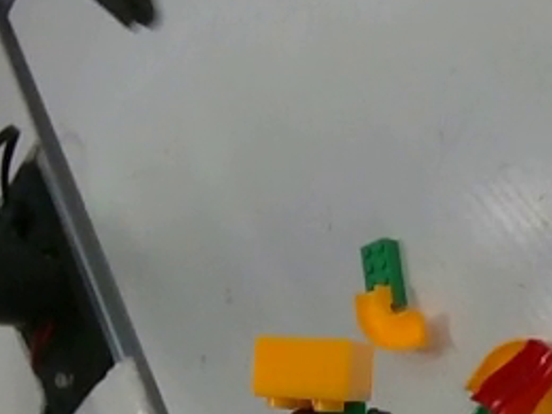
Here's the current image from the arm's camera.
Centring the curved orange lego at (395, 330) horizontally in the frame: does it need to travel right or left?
left
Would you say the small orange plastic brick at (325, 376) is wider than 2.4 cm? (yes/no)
no
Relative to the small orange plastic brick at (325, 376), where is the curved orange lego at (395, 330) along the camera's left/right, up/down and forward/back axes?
1.7 cm to the right, 0.6 cm up, 23.7 cm forward
